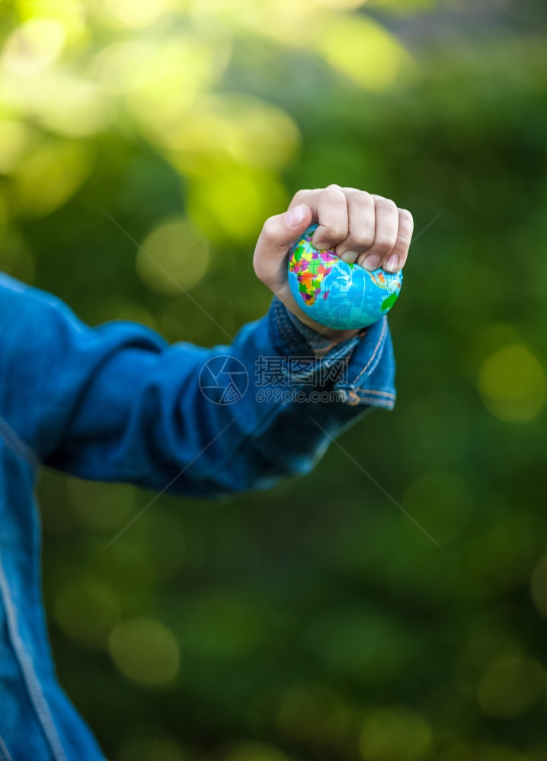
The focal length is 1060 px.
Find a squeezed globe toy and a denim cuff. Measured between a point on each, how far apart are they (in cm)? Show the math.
Squeezed globe toy: at (338, 287), depth ≈ 63.4 cm
Denim cuff: at (335, 361), depth ≈ 67.6 cm
Gap across the image ≈ 4.4 cm
Depth gap = 67.6 - 63.4 = 4.2 cm
Distance = √(gap across the image² + depth gap²) = √(4.4² + 4.2²) = 6.1 cm
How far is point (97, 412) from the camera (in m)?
0.785
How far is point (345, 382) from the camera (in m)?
0.682
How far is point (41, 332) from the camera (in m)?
0.778
